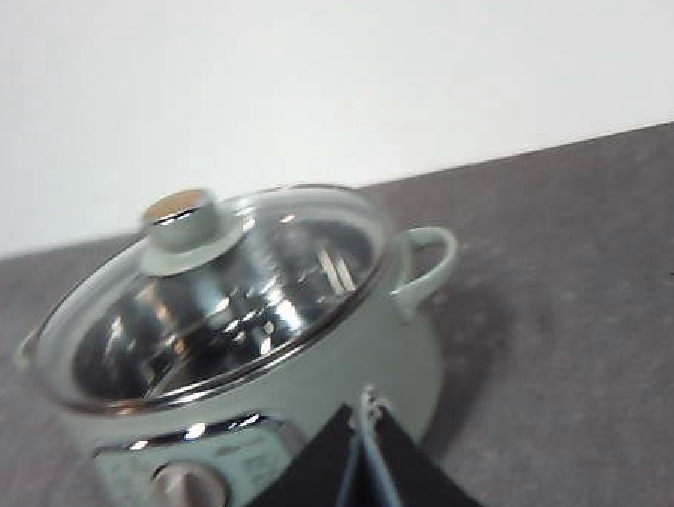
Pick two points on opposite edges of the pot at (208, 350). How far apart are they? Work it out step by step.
Physical size ≈ 23.9 cm
Edge pixels: (65, 420), (455, 243)
Apparent size = √((455 - 65)² + (420 - 243)²) = 428 px
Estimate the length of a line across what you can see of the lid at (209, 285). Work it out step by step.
Physical size ≈ 23.0 cm
Edge pixels: (52, 391), (351, 192)
Apparent size = √((351 - 52)² + (391 - 192)²) = 359 px
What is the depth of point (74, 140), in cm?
90.2
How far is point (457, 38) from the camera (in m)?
0.73
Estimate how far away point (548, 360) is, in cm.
47.5
